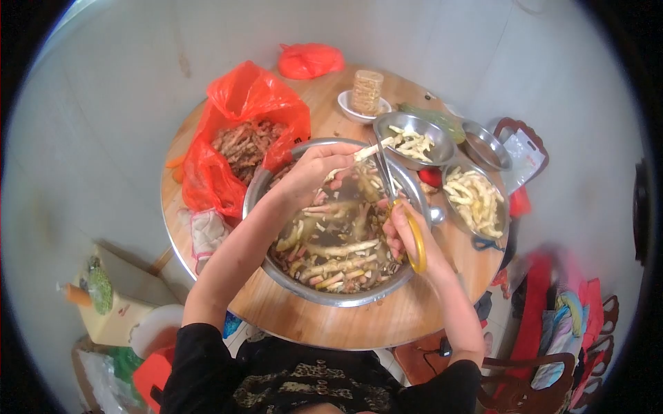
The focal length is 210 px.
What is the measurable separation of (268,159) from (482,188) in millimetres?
538

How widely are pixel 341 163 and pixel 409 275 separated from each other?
0.734 ft

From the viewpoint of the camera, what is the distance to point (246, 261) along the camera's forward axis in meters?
0.303

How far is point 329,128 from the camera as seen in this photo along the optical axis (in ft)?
2.198

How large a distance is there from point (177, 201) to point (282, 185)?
0.405 meters

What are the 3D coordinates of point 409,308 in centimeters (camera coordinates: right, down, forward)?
(19.2, 21.9, 41.4)

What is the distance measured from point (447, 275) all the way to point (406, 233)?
9.9 cm

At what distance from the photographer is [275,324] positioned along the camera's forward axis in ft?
1.222

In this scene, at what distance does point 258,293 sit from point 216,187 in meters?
0.254

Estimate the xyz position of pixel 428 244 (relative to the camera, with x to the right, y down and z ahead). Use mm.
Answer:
(150, 47, 278)

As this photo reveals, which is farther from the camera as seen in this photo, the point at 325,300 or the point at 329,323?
the point at 329,323

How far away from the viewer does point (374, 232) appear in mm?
407

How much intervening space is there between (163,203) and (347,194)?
522 mm

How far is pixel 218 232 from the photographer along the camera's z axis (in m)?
0.419

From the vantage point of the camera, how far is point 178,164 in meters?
0.497

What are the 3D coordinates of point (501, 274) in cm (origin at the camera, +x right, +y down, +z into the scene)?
(132.2, 47.0, 112.2)

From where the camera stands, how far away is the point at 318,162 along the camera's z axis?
28.7 cm

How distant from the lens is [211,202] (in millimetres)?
438

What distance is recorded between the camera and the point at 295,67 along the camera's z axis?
0.803 meters
